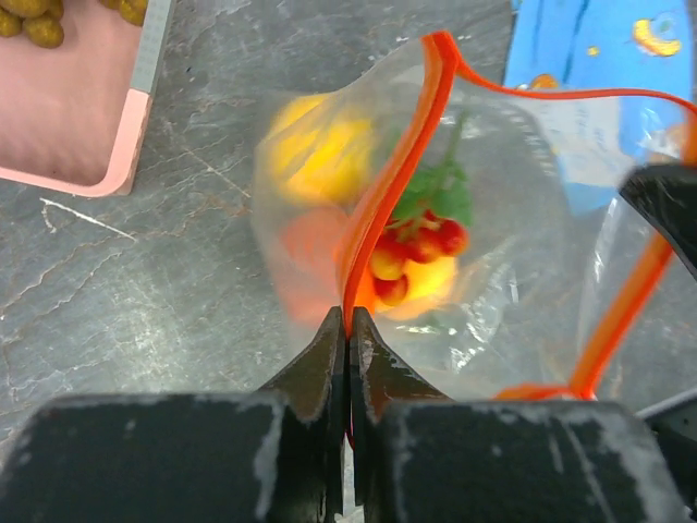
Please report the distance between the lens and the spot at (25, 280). about 29.6 centimeters
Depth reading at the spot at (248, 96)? about 33.3 centimeters
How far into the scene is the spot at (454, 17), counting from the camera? about 38.0 centimeters
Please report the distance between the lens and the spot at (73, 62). about 29.5 centimeters
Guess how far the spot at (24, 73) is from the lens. about 28.8 centimeters
